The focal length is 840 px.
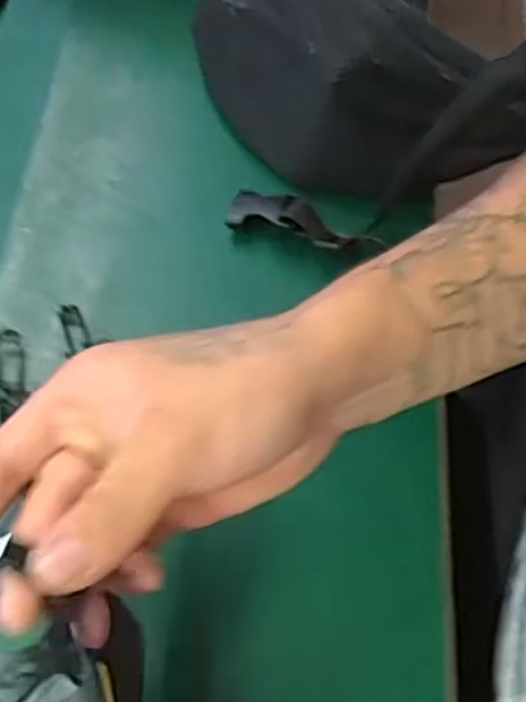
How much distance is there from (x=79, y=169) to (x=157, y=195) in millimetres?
51

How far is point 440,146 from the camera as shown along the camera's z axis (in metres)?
0.465

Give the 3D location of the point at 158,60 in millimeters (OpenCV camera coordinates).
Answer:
(-71, -197, 548)

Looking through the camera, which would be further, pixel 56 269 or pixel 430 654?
pixel 56 269

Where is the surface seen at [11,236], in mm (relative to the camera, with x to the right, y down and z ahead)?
(-145, -66, 473)

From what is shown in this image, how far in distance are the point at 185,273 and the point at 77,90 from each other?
15.6cm

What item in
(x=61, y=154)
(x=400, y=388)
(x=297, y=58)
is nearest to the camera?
(x=400, y=388)

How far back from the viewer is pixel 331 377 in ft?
0.996

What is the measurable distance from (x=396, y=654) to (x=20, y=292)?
0.263m

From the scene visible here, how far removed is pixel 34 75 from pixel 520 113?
301 millimetres

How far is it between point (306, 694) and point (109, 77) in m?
0.383

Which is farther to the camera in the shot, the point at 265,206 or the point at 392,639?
the point at 265,206

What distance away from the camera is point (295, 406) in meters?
0.295

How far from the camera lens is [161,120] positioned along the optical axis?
52.1 cm

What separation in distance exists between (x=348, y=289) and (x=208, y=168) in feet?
0.702

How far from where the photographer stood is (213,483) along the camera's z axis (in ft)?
0.935

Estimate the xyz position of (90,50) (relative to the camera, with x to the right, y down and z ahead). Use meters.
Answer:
(-0.117, -0.203, 0.545)

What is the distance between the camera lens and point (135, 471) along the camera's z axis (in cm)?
27.4

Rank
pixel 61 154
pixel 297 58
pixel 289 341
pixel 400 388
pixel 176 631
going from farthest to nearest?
pixel 61 154 > pixel 297 58 > pixel 176 631 > pixel 400 388 > pixel 289 341

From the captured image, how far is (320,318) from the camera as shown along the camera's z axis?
30.8 cm

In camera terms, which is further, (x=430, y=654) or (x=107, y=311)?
(x=107, y=311)

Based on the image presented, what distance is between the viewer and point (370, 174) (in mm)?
486

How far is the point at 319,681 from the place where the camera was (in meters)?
0.387
